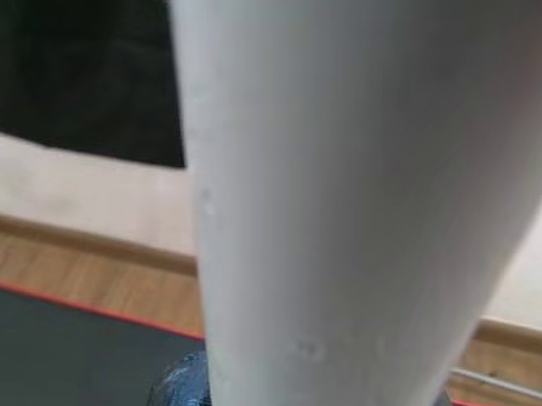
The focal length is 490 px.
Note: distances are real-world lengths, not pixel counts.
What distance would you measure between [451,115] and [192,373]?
5.2 cm

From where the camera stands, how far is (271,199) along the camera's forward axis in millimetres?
42

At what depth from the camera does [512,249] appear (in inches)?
1.87

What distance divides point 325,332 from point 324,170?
0.61 inches

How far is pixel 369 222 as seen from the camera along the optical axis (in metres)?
0.041

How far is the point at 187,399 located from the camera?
0.067 metres

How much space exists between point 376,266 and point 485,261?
11mm

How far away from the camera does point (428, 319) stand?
0.047 meters

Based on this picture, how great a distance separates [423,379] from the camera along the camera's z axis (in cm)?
5.3

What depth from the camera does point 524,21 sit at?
39 millimetres

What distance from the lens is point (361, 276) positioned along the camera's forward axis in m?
0.042

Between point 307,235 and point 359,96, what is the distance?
1.2 centimetres

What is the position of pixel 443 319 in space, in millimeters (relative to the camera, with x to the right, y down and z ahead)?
(16, 11, 47)

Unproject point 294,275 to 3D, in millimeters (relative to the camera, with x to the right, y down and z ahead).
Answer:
(2, 6, 43)

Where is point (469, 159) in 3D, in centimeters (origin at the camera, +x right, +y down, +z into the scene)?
(1.6, -0.3, 4.1)

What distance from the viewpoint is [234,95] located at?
0.043m
